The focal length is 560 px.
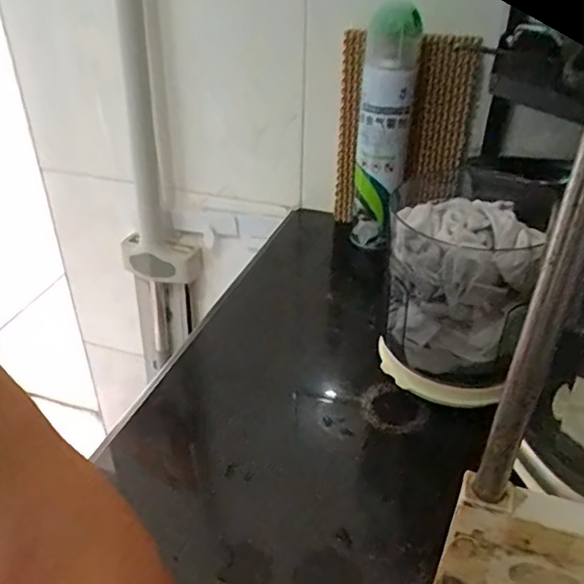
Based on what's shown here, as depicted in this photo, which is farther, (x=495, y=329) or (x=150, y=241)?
(x=150, y=241)

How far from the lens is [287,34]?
0.732 m

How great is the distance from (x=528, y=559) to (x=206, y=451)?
761 mm

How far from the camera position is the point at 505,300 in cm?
43.4

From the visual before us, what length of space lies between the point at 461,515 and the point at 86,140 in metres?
0.822

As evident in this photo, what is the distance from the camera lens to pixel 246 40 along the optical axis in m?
0.777

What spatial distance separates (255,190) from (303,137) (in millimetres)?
130

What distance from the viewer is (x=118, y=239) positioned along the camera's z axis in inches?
38.15

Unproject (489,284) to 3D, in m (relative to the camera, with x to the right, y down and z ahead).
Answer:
(0.150, -0.005, 0.424)

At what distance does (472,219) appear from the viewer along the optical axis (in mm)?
445

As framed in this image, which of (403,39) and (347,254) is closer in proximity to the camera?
(403,39)

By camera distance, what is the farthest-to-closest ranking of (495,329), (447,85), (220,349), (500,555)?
1. (220,349)
2. (447,85)
3. (495,329)
4. (500,555)

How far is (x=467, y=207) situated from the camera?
0.473 metres

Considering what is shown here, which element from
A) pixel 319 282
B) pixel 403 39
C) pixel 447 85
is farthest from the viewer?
pixel 319 282

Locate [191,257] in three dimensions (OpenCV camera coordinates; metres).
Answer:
(-0.177, -0.060, 0.980)

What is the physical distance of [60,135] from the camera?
36.93 inches

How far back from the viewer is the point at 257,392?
3.194ft

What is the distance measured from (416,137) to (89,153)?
20.89 inches

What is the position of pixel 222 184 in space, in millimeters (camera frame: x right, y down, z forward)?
(-111, -173, 895)

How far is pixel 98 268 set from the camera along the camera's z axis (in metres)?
1.047

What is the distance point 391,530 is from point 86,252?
0.822m

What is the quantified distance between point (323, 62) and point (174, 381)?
0.619m

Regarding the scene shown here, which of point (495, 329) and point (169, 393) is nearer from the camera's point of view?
point (495, 329)
